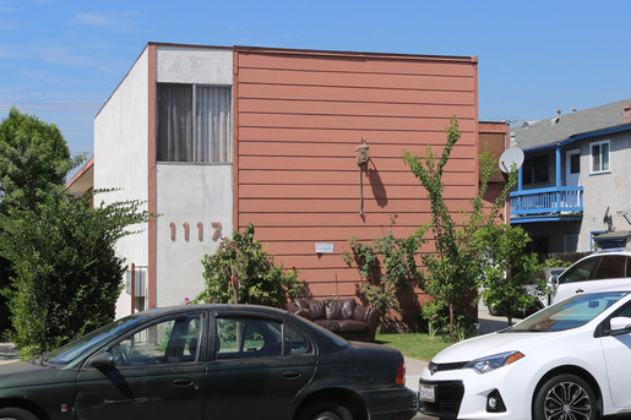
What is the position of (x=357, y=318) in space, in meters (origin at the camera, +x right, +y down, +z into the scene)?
(0.82, 2.16, 16.29)

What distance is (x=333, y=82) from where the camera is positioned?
17507 millimetres

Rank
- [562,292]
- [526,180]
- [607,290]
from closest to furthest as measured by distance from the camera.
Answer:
1. [607,290]
2. [562,292]
3. [526,180]

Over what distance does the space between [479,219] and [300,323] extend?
9.30m

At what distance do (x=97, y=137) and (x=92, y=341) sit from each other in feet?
62.0

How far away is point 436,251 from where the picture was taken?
17579 mm

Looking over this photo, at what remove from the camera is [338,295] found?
17270 millimetres

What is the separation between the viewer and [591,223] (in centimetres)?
3330

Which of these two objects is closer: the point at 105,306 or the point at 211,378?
the point at 211,378

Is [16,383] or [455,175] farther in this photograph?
[455,175]

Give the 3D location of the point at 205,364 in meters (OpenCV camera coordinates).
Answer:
(-0.97, 1.36, 7.24)

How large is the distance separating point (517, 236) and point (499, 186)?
31.3 feet

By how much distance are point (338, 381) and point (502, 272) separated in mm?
7900

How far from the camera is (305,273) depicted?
1710 cm

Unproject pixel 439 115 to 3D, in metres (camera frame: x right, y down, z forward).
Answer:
(2.73, -2.08, 18.19)

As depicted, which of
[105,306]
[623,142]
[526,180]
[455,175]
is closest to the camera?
[105,306]

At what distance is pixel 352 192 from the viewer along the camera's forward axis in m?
17.5

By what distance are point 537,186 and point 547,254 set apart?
3390 mm

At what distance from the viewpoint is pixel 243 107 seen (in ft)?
55.7

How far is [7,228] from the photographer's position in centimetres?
1130

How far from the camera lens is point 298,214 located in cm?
1714

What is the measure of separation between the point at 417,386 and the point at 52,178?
20867 mm

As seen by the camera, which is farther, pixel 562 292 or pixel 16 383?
pixel 562 292
